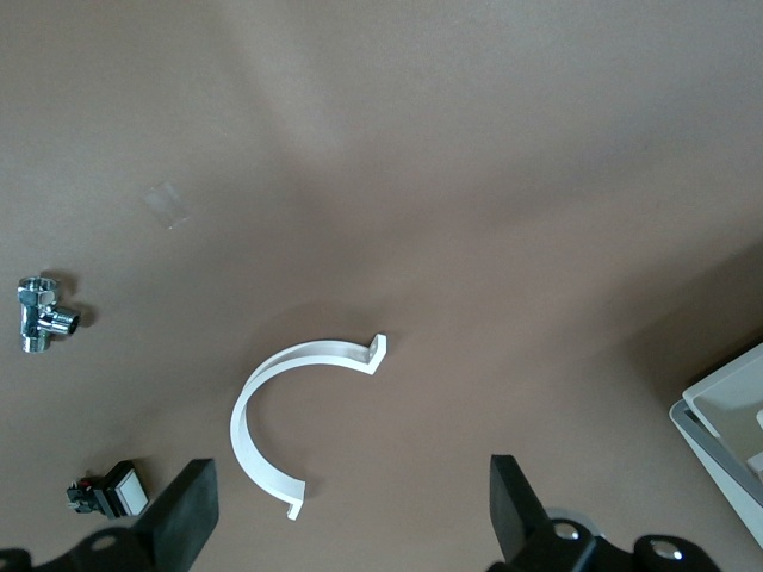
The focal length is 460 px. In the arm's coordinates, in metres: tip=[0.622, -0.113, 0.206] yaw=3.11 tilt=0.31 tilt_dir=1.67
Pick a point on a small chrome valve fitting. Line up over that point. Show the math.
Small chrome valve fitting: pixel (42, 311)
Going straight down, the gripper lands at: (359, 266)
Gap right in the picture ≈ -0.240 m
Gap up in the picture ≈ -0.021 m
Picture right, in the arm's axes = (cos(yaw), sin(yaw)) = (cos(3.11), sin(3.11)) = (-1.000, 0.032)
Picture up, in the arm's axes = (-sin(yaw), cos(yaw)) = (-0.032, -1.000)
Move = gap right · picture right + gap up · picture up = -0.240 · (-1.000, 0.032) + (-0.021) · (-0.032, -1.000) = (0.241, 0.013) m
New position = tip + move = (0.622, -0.113) + (0.241, 0.013) = (0.863, -0.100) m
Length of the move = √(0.241² + 0.013²) = 0.241 m
Lined up before moving (within 0.02 m)? 0.241 ≥ 0.02, so no
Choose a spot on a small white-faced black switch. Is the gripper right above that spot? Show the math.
Small white-faced black switch: pixel (111, 492)
Going straight down, the gripper lands at: (359, 266)
Gap right in the picture ≈ -0.221 m
Gap up in the picture ≈ -0.186 m
Picture right, in the arm's axes = (cos(yaw), sin(yaw)) = (cos(3.11), sin(3.11)) = (-1.000, 0.032)
Picture up, in the arm's axes = (-sin(yaw), cos(yaw)) = (-0.032, -1.000)
Move = gap right · picture right + gap up · picture up = -0.221 · (-1.000, 0.032) + (-0.186) · (-0.032, -1.000) = (0.227, 0.179) m
New position = tip + move = (0.622, -0.113) + (0.227, 0.179) = (0.849, 0.066) m
Length of the move = √(0.227² + 0.179²) = 0.289 m
Lined up (within 0.02 m)? 0.289 ≥ 0.02, so no
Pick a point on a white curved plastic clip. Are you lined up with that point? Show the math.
White curved plastic clip: pixel (243, 433)
Going straight down, the gripper lands at: (359, 266)
Gap right in the picture ≈ -0.108 m
Gap up in the picture ≈ -0.147 m
Picture right, in the arm's axes = (cos(yaw), sin(yaw)) = (cos(3.11), sin(3.11)) = (-1.000, 0.032)
Picture up, in the arm's axes = (-sin(yaw), cos(yaw)) = (-0.032, -1.000)
Move = gap right · picture right + gap up · picture up = -0.108 · (-1.000, 0.032) + (-0.147) · (-0.032, -1.000) = (0.113, 0.144) m
New position = tip + move = (0.622, -0.113) + (0.113, 0.144) = (0.735, 0.031) m
Length of the move = √(0.113² + 0.144²) = 0.183 m
Lined up (within 0.02 m)? 0.183 ≥ 0.02, so no
